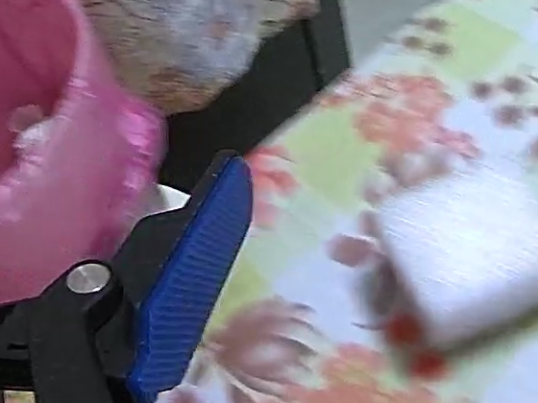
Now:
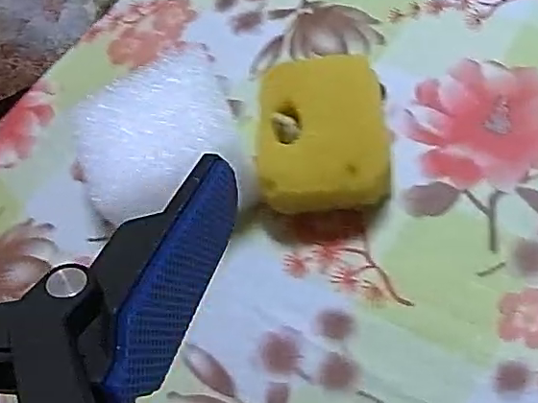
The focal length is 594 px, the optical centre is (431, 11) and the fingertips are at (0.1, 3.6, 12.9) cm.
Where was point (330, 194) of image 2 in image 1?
out of view
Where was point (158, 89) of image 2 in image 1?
[483, 199]
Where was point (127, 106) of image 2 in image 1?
[451, 214]
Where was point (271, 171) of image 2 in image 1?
out of view
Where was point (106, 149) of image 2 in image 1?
[428, 256]
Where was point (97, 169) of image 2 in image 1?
[417, 275]
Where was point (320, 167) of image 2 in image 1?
out of view
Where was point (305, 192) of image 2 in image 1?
out of view
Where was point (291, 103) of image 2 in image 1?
out of view
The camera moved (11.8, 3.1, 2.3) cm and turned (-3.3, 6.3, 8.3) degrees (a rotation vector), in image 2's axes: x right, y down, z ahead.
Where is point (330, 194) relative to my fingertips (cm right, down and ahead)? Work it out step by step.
Same point in image 1: out of view, so can't triangulate
Estimated depth ≈ 21.7 cm
Right of the camera ≈ -3.8 cm
Down from the camera ≈ 7.0 cm
From the fingertips = (right, down, depth) - fingertips = (-3.8, 7.0, 21.7) - (0.1, 3.6, 12.9) = (-3.9, 3.4, 8.8) cm
Between the fingers? no
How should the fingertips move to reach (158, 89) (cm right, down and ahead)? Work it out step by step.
Same point in image 1: (483, 199)
Lens distortion: too large to triangulate
Estimated depth ≈ 22.5 cm
Right of the camera ≈ -11.3 cm
Down from the camera ≈ 3.2 cm
From the fingertips = (right, down, depth) - fingertips = (-11.3, 3.2, 22.5) - (0.1, 3.6, 12.9) = (-11.4, -0.4, 9.6) cm
Between the fingers? no
